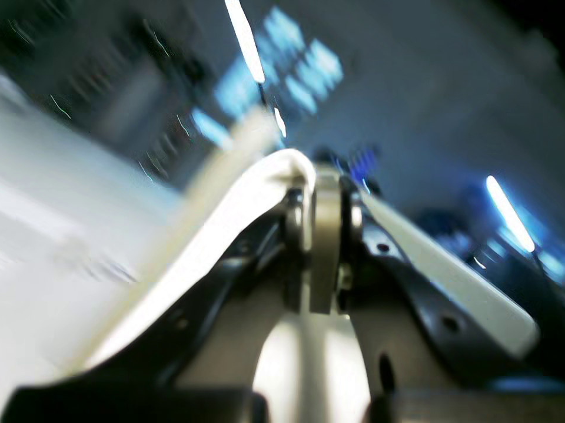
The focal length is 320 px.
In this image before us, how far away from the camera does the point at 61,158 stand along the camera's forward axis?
3.304 feet

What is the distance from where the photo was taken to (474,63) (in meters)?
2.037

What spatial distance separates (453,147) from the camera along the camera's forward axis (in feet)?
7.004

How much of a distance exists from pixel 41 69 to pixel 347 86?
1543 mm

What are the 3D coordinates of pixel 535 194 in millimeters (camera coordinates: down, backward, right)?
(-133, -2196, 1917)

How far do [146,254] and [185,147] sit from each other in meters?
0.783

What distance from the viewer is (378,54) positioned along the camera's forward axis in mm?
2026

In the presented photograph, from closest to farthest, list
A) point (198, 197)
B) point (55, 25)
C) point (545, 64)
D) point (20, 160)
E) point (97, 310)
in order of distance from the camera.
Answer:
point (198, 197) → point (97, 310) → point (20, 160) → point (55, 25) → point (545, 64)

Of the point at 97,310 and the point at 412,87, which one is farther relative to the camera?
the point at 412,87

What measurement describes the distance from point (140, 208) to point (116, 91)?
2.260 ft

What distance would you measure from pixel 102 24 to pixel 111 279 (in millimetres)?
1188

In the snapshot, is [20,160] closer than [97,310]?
No

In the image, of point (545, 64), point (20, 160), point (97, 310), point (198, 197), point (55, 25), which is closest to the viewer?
point (198, 197)

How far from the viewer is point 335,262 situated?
9.9 cm

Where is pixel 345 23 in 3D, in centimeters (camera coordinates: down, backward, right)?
(-119.1, -199.6, 40.5)

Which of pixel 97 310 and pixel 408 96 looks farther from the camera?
pixel 408 96

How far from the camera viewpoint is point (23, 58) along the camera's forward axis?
1.375 meters

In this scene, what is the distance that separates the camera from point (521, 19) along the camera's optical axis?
1968mm

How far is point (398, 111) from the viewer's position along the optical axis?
6.840 ft

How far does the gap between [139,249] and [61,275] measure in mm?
216

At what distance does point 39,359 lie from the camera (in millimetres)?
455

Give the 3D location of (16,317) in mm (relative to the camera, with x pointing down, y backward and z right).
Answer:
(149, -491, -368)

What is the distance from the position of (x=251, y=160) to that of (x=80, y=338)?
1.408 ft
